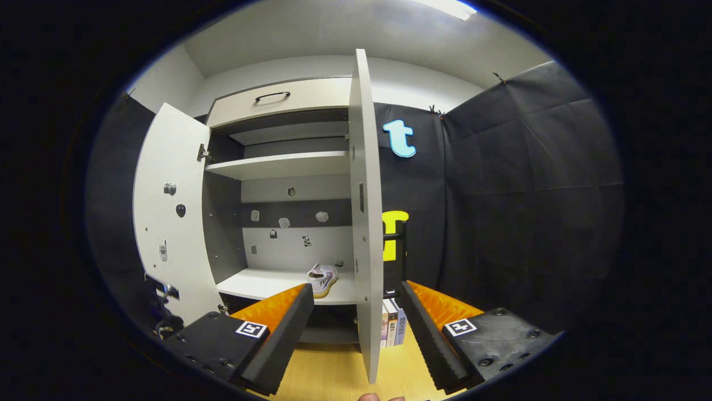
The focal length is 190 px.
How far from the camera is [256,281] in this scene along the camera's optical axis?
0.529 m

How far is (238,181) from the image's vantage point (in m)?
0.672

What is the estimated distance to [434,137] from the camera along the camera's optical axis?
112.9cm

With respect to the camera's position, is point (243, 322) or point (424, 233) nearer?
point (243, 322)

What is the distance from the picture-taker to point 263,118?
453 mm

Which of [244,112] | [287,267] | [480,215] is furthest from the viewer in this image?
[480,215]

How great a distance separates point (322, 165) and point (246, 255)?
57.6cm

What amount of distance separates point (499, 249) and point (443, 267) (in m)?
0.497

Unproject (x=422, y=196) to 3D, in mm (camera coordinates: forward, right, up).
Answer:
(1067, 410, 29)

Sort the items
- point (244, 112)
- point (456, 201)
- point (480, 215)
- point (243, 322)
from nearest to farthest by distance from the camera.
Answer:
point (243, 322) < point (244, 112) < point (480, 215) < point (456, 201)

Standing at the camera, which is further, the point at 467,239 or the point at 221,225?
the point at 467,239

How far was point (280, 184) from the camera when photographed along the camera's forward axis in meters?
0.728

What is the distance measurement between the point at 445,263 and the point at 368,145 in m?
1.177

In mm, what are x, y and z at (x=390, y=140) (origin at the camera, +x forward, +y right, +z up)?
(1060, 213, 423)

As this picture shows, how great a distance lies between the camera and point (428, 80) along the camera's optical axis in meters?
1.202

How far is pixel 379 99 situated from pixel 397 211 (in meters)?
0.902

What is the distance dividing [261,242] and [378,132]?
3.137ft

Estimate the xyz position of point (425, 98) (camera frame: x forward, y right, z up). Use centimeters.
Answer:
(117.0, 55.6, 93.7)

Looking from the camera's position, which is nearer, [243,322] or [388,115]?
[243,322]

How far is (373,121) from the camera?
198mm

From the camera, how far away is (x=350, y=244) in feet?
2.386

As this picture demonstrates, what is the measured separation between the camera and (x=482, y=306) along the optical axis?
25.27 inches

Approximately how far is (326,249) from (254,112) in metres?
0.634
